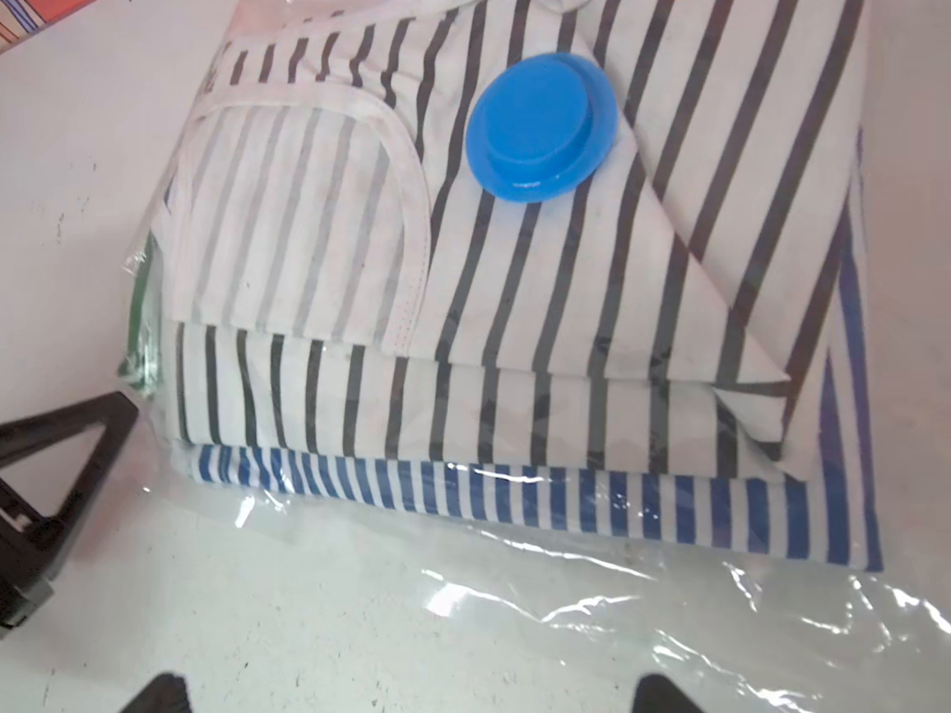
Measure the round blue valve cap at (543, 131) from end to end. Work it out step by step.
True size ≈ 4.8 cm
Opposite edges: (511, 67), (572, 188)
Size in pixels = sqrt((572 - 511)^2 + (188 - 67)^2) = 136 px
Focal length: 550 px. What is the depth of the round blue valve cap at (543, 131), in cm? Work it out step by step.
Distance = focal length * true size / size in pixels = 550 * 4.8 / 136 = 19.4 cm
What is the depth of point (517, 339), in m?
0.20
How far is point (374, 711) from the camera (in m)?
0.22
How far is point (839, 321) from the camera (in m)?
0.18
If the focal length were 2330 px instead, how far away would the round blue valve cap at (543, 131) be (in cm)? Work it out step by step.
Distance = focal length * true size / size in pixels = 2330 * 4.8 / 136 = 82.2 cm
